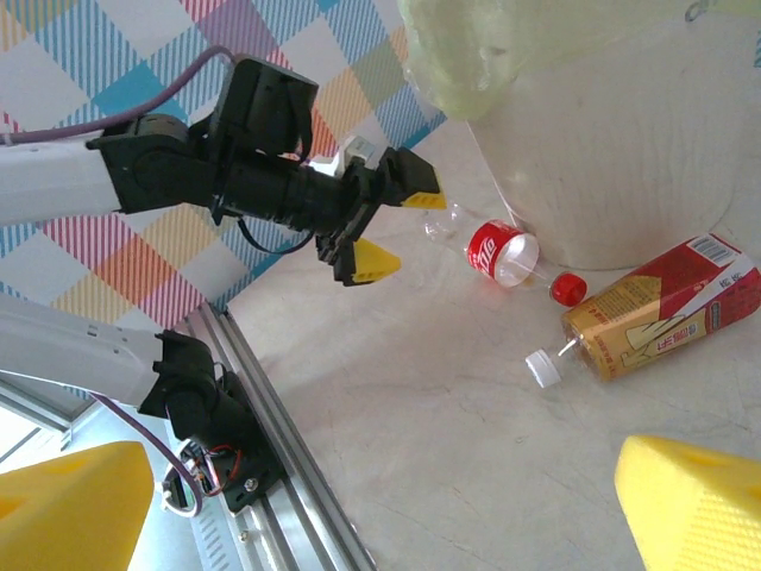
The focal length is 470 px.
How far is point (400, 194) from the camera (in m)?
0.398
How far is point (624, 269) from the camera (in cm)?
46.6
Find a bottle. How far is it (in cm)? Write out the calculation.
Pixel: (497, 249)
Endpoints: (491, 277), (520, 229)
Size in the image = sqrt((520 - 491)**2 + (277 - 229)**2) = 56 px
Actual size ~ 5.7 cm
Distance from the camera = focal length * actual size / size in the image = 470 * 5.7 / 56 = 47.8 cm
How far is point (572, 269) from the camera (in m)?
0.496
